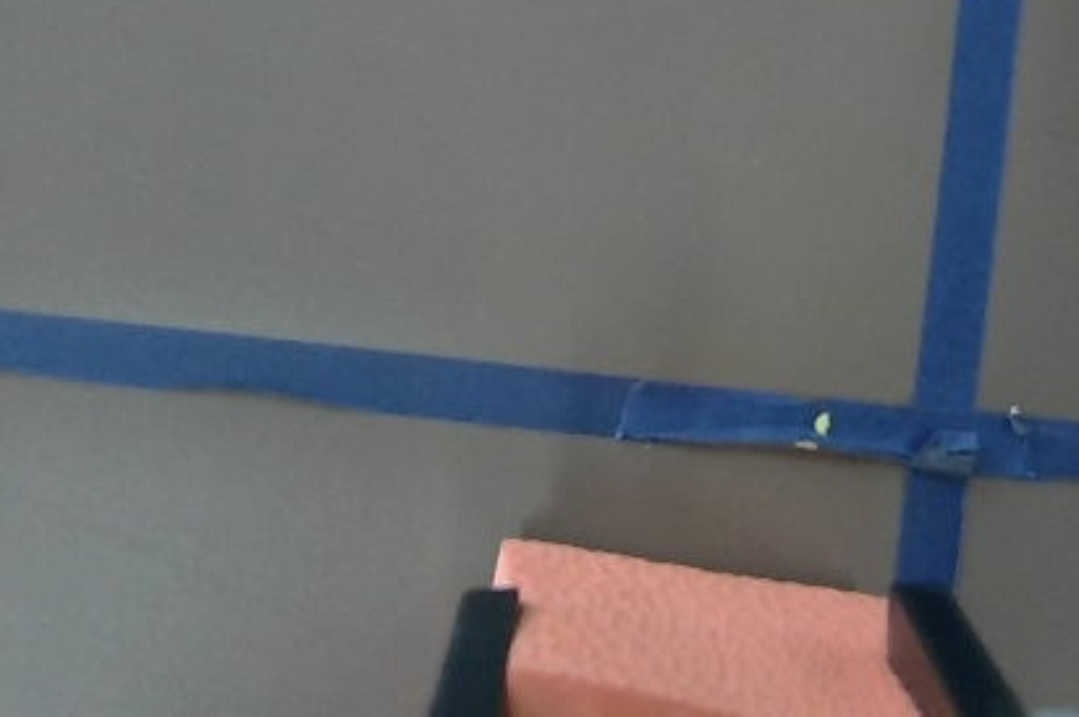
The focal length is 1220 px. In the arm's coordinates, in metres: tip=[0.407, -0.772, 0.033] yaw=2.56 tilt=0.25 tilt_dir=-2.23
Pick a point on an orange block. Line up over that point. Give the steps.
Orange block: at (711, 671)
Where the gripper would land: (703, 656)
Gap right in the image ≈ 0.001 m
Gap up in the image ≈ 0.001 m
Image right, in the arm's axes = (cos(yaw), sin(yaw)) = (cos(2.56), sin(2.56)) = (-0.836, 0.549)
Image up, in the arm's axes = (-sin(yaw), cos(yaw)) = (-0.549, -0.836)
Move = gap right × image right + gap up × image up = 0.001 × (-0.836, 0.549) + 0.001 × (-0.549, -0.836) = (-0.001, 0.000) m
New position = tip + move = (0.407, -0.772) + (-0.001, 0.000) = (0.406, -0.772) m
Length of the move = √((-0.001)² + 0.000²) = 0.001 m
Lined up before the move (within 0.02 m)? 0.001 < 0.02, so yes
